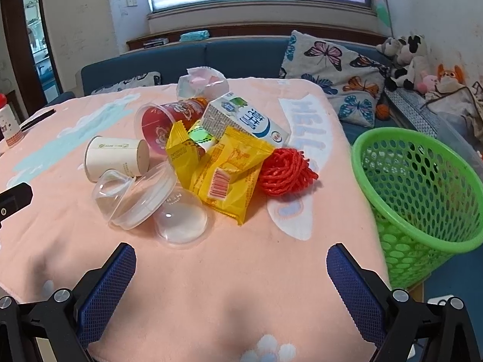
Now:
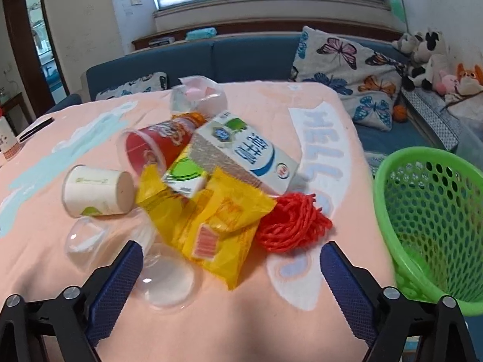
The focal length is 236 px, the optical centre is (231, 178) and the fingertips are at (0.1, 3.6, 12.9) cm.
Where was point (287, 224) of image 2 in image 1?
[283, 168]
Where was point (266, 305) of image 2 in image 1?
[269, 236]
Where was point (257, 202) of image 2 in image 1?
[260, 147]
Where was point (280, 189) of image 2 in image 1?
[276, 146]
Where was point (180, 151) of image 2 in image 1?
[192, 124]
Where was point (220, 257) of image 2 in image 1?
[231, 197]
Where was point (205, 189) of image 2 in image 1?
[218, 144]
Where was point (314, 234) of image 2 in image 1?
[304, 181]
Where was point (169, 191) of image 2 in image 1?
[191, 141]
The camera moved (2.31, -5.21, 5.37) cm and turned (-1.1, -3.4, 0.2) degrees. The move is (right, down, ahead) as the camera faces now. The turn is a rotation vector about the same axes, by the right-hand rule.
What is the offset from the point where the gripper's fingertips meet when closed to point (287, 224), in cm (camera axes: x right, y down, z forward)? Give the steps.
In image 1: (283, 168)
Lens distortion: small
Corrected for the turn = (283, 168) rotated by (1.1, 3.4, -0.2) degrees = (298, 163)
Shift in y = 163 - 224 = -61 px
Pixels from centre = 163 - 178 = -15 px
Depth = (focal length * move down - pixels from centre * move ahead) / shift = (236 * (-5.21) - (-15) * 5.37) / (-61) = (-1229.56 - (-80.55)) / (-61) = -1149.01 / (-61) = 18.8 cm
Right of the camera ~ 4.6 cm
Down from the camera ~ 3.9 cm
Offset = (right, down, depth) - fingertips = (4.6, 3.9, 18.8) - (0.1, 3.6, 12.9) = (4.5, 0.3, 5.9) cm
If I closed now, would that point be between the fingertips? no
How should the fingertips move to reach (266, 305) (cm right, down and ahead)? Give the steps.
In image 1: (269, 236)
Lens distortion: too large to triangulate
Depth by eye ~ 17.5 cm
Right of the camera ~ 2.9 cm
Down from the camera ~ 10.7 cm
Offset = (right, down, depth) - fingertips = (2.9, 10.7, 17.5) - (0.1, 3.6, 12.9) = (2.8, 7.1, 4.6) cm
If I closed now, would that point be between the fingertips? no
